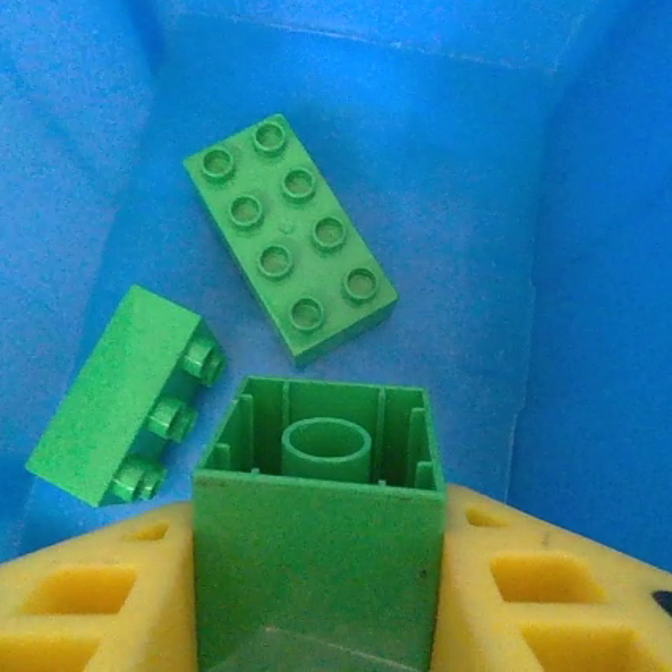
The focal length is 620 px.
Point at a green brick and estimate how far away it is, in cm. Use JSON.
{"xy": [318, 280], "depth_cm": 16.0}
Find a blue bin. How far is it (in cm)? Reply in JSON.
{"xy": [549, 106], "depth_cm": 19.1}
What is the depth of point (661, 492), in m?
0.100
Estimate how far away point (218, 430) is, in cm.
8.8
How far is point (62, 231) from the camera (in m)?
0.156
